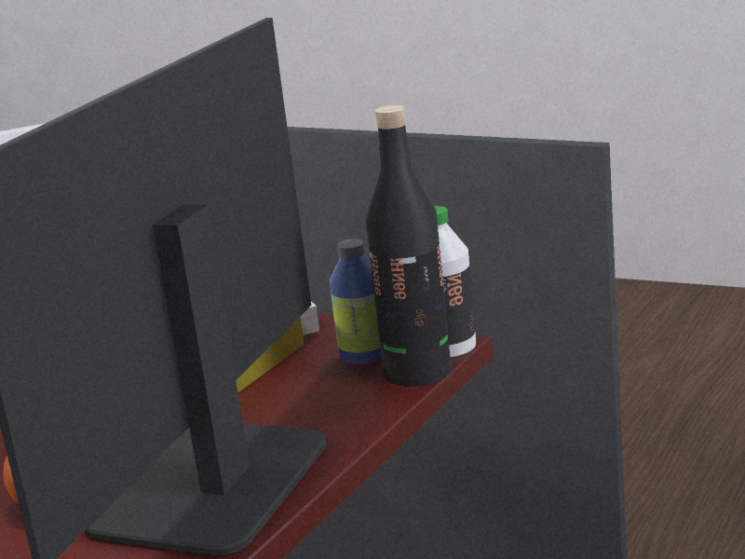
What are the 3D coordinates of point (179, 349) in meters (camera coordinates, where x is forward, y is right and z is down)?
(1.168, -0.175, 0.064)

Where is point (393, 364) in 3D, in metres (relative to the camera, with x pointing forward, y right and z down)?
(1.407, 0.023, 0.093)

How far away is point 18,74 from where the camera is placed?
4751 mm

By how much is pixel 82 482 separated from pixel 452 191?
3.118 ft

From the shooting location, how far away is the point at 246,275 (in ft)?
4.255

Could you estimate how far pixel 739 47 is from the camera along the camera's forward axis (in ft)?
11.667

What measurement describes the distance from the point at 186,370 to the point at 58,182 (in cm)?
24.8

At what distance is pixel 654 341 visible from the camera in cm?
353.7

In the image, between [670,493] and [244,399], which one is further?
[670,493]

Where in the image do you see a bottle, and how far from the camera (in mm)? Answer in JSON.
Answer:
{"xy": [406, 264], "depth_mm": 1354}

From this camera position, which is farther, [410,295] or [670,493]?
[670,493]

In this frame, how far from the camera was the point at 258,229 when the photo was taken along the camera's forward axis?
131.8 centimetres

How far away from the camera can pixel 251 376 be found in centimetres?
146.0

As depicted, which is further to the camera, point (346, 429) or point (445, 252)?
point (445, 252)

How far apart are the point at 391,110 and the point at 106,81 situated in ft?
11.266

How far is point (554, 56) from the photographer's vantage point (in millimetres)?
3803

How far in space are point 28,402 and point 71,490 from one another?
3.77 inches

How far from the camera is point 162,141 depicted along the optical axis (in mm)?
1138
